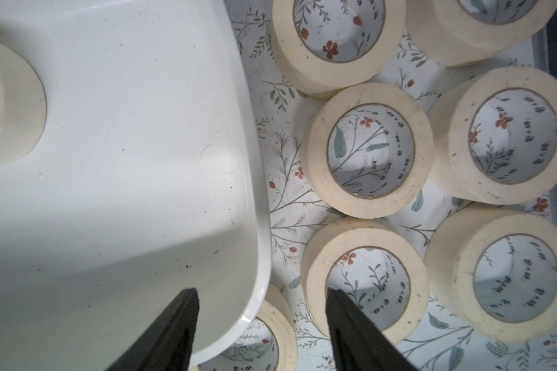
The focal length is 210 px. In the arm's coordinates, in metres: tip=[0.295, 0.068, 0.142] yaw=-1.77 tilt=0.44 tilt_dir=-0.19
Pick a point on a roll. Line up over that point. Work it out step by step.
Roll: at (334, 40)
Spot straight below the gripper: (266, 262)
Error right in the picture ≈ 0.070 m
Error up in the picture ≈ 0.189 m
Picture right, in the arm's axes = (cos(yaw), sin(yaw)) = (cos(-1.77), sin(-1.77)) = (-0.198, -0.980)
Picture up, in the arm's axes = (-sin(yaw), cos(yaw)) = (0.980, -0.198)
Move = error right * picture right + error up * picture up = 0.070 * (-0.198, -0.980) + 0.189 * (0.980, -0.198) = (0.171, -0.106) m
Target = tip + move = (0.295, 0.068) + (0.171, -0.106) = (0.466, -0.038) m
Distance to move = sqrt(0.171^2 + (-0.106)^2) = 0.201 m
Lined up before moving (within 0.02 m)? 0.201 >= 0.02, so no
